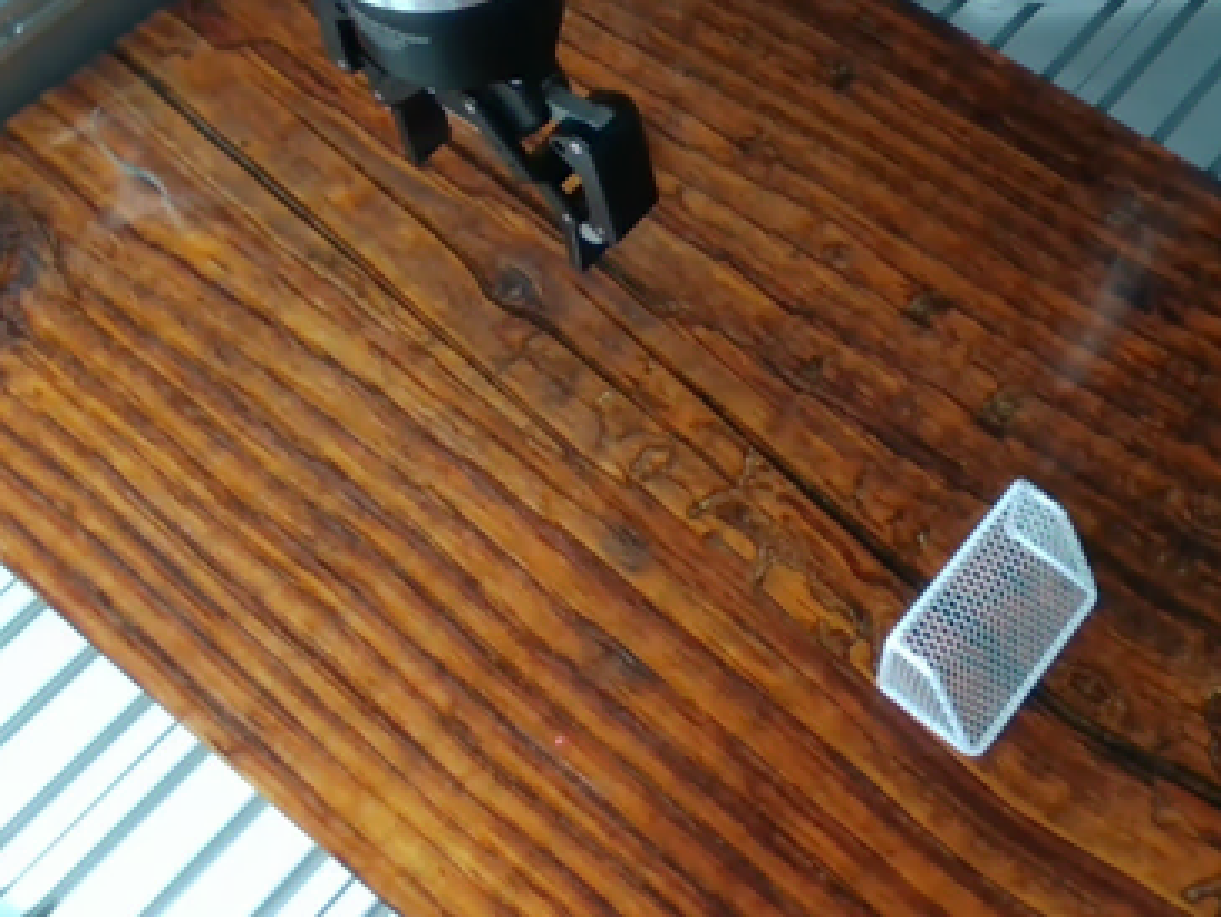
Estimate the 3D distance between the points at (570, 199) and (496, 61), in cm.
7.3
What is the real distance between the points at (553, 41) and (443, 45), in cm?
4.4
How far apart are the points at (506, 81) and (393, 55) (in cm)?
4.1
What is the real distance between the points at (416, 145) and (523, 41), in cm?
14.1
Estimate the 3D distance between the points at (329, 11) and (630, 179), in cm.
13.9
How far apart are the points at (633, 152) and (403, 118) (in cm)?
12.6
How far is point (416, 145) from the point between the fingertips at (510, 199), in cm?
4.6
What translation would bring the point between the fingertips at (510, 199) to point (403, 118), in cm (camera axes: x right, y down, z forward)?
-4.1, -3.1, -1.6
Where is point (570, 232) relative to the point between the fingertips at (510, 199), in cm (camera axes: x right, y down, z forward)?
3.2, 1.7, -4.4
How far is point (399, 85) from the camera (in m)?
0.590
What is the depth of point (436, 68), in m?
0.522
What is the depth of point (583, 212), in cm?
58.7
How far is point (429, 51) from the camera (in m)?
0.515
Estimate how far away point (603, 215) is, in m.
0.569
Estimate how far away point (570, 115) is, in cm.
54.6
